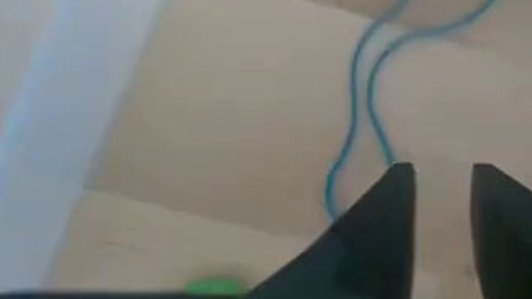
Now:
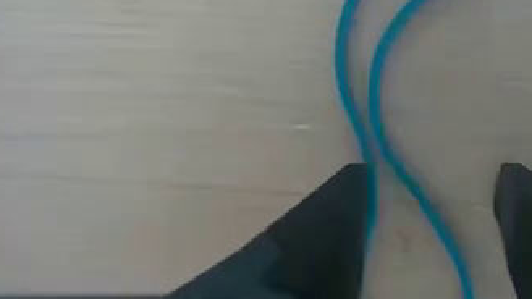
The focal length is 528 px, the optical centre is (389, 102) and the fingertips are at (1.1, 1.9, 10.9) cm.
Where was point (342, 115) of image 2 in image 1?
[348, 101]
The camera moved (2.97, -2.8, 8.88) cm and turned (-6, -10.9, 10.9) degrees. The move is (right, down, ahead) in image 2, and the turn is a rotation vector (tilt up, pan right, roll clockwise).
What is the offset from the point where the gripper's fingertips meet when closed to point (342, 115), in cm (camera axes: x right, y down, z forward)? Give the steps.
In image 1: (348, 101)
Lens distortion: small
Corrected for the turn = (348, 101) rotated by (6, 10.9, -10.9) degrees = (444, 44)
Shift in x = 444 - 342 = 102 px
Pixels from centre = 444 - 389 = 55 px
Depth = (focal length * move right - pixels from centre * move ahead) / shift = (528 * 2.97 - 55 * 8.88) / 102 = (1568.16 - 488.4) / 102 = 1079.76 / 102 = 10.6 cm
Right of the camera = (x - centre x) * depth / focal length = (342 - 389) * 10.6 / 528 = -0.9 cm
Down from the camera = (y - centre y) * depth / focal length = (115 - 102) * 10.6 / 528 = 0.3 cm
Offset = (right, down, depth) - fingertips = (-0.9, 0.3, 10.6) - (1.1, 1.9, 10.9) = (-2.0, -1.6, -0.3) cm
Between the fingers? maybe
